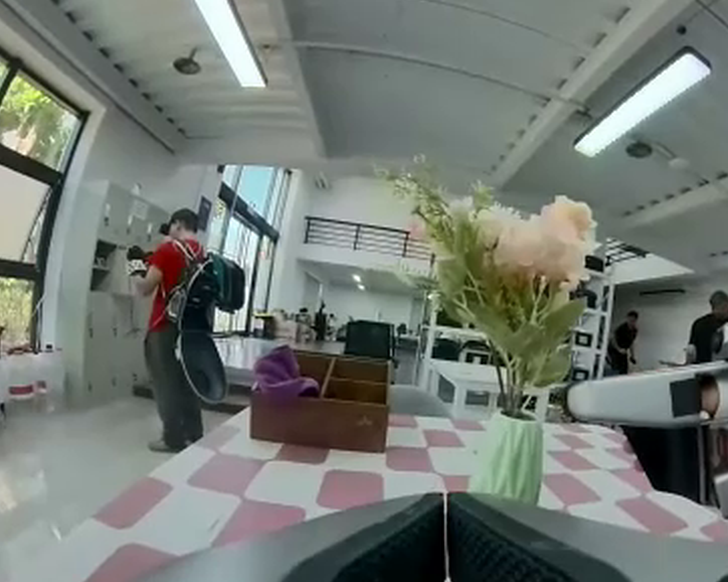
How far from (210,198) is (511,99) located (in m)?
4.02

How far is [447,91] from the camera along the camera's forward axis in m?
2.26

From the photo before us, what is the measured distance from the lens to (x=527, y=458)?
0.543ft

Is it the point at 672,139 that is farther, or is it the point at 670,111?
the point at 672,139

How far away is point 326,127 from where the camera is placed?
2985mm

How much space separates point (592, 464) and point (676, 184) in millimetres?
3594

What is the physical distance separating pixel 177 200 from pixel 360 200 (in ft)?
9.63

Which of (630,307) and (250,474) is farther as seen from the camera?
(630,307)

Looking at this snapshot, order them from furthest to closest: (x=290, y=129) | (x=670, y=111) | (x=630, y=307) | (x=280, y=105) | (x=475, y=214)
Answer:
(x=630, y=307) → (x=290, y=129) → (x=280, y=105) → (x=670, y=111) → (x=475, y=214)

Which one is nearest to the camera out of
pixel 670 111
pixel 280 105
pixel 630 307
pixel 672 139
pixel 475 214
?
pixel 475 214

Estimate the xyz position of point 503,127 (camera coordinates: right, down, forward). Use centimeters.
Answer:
(118.0, -153.8, 247.3)

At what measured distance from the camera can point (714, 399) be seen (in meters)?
0.09

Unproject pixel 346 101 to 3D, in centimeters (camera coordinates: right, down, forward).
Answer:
(-21.4, -171.1, 266.8)

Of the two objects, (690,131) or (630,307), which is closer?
(690,131)

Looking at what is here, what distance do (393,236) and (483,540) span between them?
17.466 ft

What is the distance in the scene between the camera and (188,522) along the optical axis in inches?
7.88

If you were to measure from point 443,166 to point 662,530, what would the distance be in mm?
3644

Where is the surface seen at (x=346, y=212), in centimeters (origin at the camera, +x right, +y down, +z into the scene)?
(-32.0, -138.6, 550.8)

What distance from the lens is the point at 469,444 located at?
0.43 meters

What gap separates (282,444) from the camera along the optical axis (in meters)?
0.39

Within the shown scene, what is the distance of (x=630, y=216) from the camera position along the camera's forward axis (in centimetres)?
293.9

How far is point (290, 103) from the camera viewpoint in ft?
9.28

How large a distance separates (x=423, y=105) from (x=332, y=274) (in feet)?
11.19
